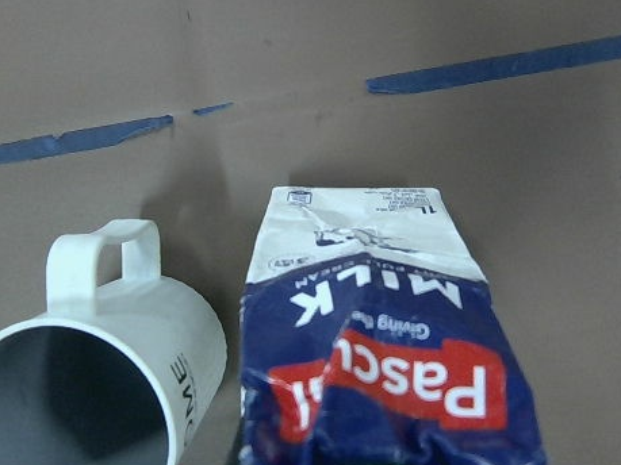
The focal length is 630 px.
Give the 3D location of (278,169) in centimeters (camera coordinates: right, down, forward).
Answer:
(-1.5, -3.0, 29.4)

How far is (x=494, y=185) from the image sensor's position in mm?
287

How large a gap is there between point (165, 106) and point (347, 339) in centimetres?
19.4

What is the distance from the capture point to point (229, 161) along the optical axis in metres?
0.30

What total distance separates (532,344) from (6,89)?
0.28 metres

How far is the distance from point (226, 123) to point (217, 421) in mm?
146

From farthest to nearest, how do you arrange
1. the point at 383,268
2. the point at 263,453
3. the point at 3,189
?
1. the point at 3,189
2. the point at 383,268
3. the point at 263,453

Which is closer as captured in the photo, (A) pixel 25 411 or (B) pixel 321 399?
(B) pixel 321 399

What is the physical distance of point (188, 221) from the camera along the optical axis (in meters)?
0.30

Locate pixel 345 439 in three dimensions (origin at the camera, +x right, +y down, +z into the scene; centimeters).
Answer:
(0.7, 3.9, 11.9)

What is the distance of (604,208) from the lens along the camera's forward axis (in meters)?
0.28

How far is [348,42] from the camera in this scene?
0.28 meters

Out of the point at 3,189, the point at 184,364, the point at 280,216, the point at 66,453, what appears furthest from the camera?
the point at 3,189

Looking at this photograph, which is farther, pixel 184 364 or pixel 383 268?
pixel 184 364

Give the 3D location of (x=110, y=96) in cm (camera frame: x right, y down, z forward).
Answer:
(-9.4, -6.4, 29.6)

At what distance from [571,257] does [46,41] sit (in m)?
0.27

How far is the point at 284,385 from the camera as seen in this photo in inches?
5.22

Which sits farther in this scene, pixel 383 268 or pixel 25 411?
pixel 25 411

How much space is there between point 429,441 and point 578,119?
20.8 centimetres

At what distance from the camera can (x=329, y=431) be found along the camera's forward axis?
120 millimetres

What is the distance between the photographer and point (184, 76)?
29.2cm

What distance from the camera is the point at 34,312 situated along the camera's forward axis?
1.032 feet
